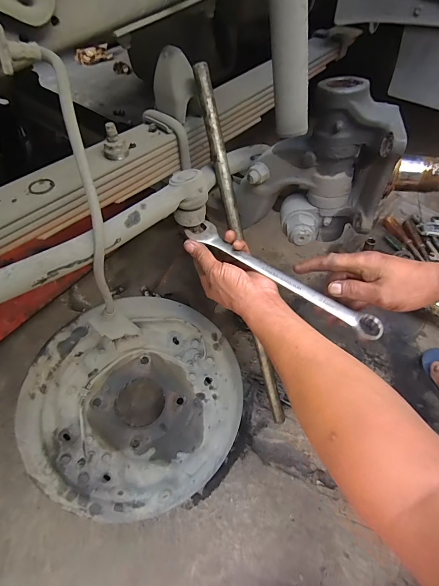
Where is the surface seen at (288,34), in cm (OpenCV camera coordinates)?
(8.3, -31.1, 39.0)

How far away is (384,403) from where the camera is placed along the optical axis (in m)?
0.255

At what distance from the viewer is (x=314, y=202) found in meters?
0.431

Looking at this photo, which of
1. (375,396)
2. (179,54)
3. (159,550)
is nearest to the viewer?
(375,396)

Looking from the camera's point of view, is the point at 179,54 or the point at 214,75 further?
the point at 214,75

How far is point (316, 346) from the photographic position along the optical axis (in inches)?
12.69

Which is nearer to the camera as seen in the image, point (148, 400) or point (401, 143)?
point (401, 143)

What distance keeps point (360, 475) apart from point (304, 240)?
0.933 ft

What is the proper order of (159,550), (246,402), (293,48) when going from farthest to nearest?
(246,402) → (159,550) → (293,48)

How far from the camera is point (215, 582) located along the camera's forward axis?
50.8 centimetres

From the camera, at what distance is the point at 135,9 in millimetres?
371

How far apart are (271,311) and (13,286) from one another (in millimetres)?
267

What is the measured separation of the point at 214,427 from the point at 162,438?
3.56 inches

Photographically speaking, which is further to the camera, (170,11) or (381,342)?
(381,342)

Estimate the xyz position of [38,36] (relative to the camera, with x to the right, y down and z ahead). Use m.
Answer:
(-0.176, -0.250, 0.321)

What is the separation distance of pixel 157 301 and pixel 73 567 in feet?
1.465

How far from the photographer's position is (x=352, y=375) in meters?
0.280

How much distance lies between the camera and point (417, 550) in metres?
0.183

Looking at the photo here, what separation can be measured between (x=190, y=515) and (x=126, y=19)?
71.4 cm

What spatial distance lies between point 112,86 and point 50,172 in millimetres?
1440

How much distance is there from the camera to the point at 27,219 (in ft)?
1.318

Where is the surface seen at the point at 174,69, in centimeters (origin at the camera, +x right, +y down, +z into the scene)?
(-6.4, -32.0, 46.7)

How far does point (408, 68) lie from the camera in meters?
0.656
